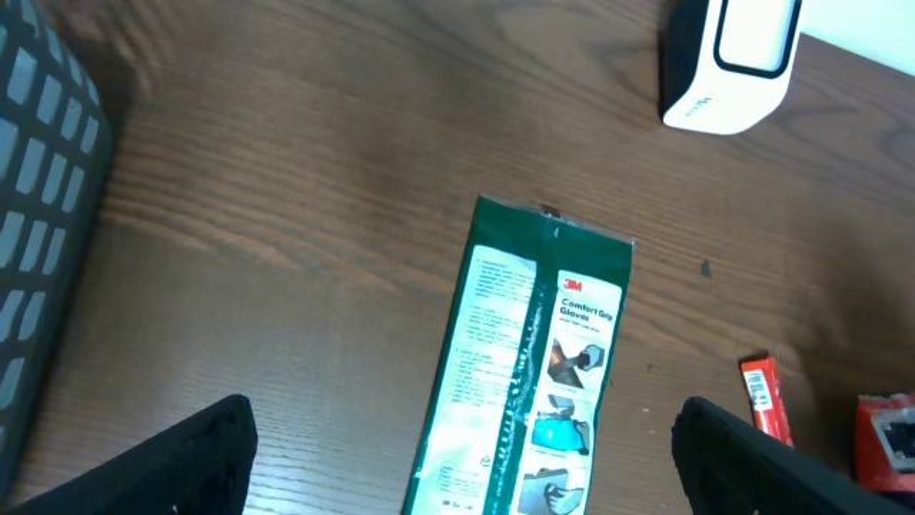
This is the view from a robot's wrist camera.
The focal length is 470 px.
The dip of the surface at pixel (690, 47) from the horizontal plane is 80°.
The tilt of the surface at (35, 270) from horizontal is 81°.
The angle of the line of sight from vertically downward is 15°.
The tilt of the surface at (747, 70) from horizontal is 14°.
